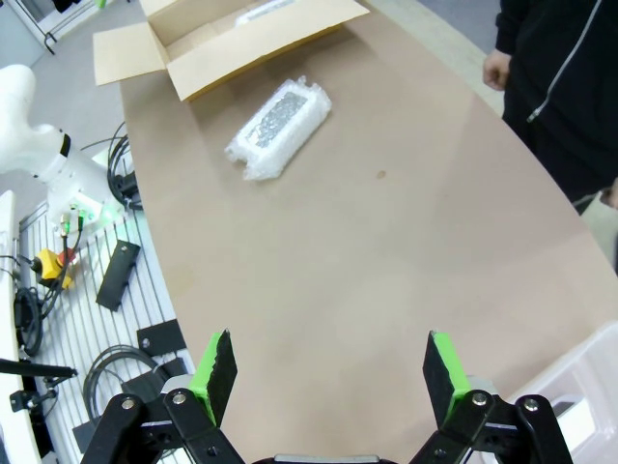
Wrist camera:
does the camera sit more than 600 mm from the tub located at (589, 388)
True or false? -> false
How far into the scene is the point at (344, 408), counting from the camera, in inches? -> 15.5 in
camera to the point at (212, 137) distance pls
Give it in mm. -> 562 mm
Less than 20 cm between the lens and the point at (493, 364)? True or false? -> false
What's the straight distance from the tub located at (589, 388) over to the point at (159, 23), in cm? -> 103.1 cm
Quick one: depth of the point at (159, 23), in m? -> 0.624 m
